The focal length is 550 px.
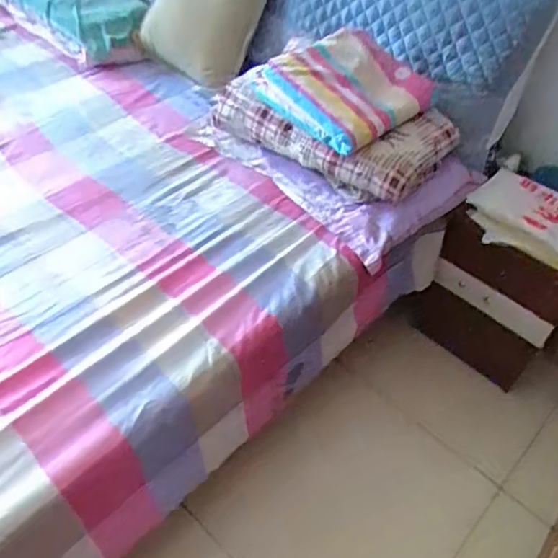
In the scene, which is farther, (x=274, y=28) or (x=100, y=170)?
(x=274, y=28)

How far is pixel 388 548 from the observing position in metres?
1.47

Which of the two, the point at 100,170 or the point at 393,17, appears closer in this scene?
the point at 100,170

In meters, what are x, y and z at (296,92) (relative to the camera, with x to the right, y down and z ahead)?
(0.040, -0.422, 1.235)

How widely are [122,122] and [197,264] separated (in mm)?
414

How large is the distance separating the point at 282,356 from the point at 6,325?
1.771ft

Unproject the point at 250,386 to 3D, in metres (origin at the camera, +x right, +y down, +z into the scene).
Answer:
(-0.060, 0.226, 1.151)

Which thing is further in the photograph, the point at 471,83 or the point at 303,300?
the point at 471,83

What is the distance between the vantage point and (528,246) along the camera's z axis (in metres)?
1.34

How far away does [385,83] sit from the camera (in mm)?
1269

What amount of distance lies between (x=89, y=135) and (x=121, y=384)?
1.947 ft

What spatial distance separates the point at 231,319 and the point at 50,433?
1.231 ft

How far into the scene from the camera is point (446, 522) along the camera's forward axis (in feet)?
4.80

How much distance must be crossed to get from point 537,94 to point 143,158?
40.43 inches

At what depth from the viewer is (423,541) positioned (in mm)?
1463

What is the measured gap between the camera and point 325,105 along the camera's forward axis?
1212 mm

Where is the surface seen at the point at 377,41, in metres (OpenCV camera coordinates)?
(0.269, -0.650, 1.490)

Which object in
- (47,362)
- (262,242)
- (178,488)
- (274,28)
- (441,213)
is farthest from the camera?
(274,28)

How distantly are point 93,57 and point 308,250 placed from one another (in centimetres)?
82.7

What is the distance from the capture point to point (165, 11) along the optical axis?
5.407 feet

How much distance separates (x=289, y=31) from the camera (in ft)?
5.46

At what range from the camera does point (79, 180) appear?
118.3 cm

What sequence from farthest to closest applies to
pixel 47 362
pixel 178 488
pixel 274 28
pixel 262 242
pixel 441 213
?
pixel 274 28 → pixel 441 213 → pixel 262 242 → pixel 178 488 → pixel 47 362
